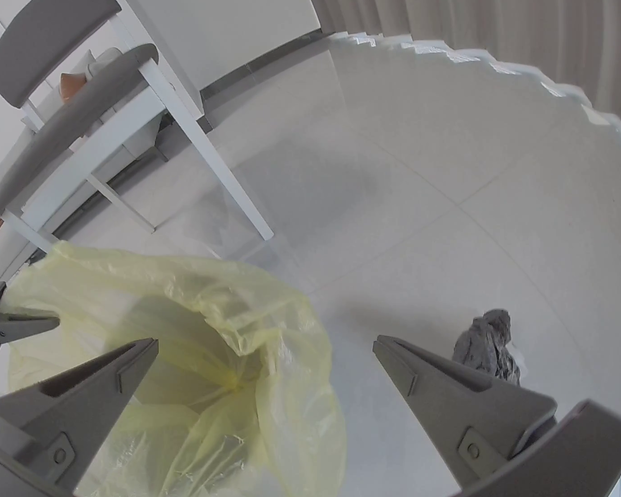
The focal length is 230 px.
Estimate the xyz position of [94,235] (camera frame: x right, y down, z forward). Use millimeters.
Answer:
(-1114, -44, 887)

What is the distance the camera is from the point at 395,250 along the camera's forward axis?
43.4 centimetres

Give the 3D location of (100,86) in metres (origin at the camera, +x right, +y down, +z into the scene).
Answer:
(-0.252, -0.199, 0.170)

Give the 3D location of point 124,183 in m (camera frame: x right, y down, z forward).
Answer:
(-1.127, -0.387, 1.100)

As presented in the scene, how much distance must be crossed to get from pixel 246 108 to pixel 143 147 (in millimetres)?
569

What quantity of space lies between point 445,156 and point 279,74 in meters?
1.23

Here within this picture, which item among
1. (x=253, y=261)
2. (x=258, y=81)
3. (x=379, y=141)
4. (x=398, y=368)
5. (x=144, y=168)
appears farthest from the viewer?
(x=258, y=81)

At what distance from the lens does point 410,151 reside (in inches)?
21.62

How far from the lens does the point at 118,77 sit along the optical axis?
0.584ft

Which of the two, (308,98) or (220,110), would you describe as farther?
(220,110)

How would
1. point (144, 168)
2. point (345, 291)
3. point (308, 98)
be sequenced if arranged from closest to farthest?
point (345, 291) → point (308, 98) → point (144, 168)

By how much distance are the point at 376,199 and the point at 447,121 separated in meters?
0.35

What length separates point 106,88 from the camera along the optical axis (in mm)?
176

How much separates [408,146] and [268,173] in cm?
40.3

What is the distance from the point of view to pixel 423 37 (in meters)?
0.84

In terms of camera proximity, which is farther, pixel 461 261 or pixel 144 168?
pixel 144 168

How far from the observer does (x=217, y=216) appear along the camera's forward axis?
2.084 feet

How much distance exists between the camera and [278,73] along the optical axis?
4.043ft

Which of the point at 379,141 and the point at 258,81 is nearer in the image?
the point at 379,141

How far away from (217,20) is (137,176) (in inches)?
48.89

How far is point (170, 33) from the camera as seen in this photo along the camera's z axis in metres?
1.00

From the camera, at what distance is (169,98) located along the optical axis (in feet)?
0.81

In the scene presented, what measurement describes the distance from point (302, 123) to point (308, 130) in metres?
0.07
